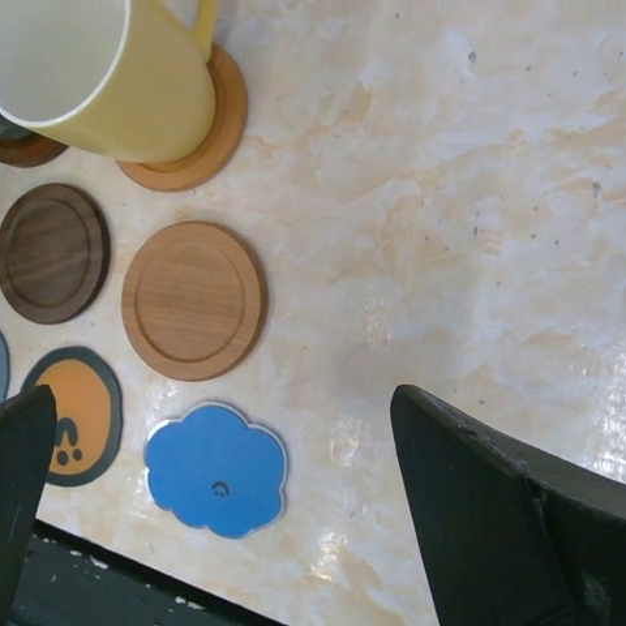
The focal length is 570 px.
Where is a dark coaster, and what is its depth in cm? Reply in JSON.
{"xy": [55, 240], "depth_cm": 35.7}
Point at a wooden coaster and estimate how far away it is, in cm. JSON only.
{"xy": [193, 287], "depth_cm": 31.9}
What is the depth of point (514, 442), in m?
0.102
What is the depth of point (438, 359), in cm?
27.3
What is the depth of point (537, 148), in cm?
25.7
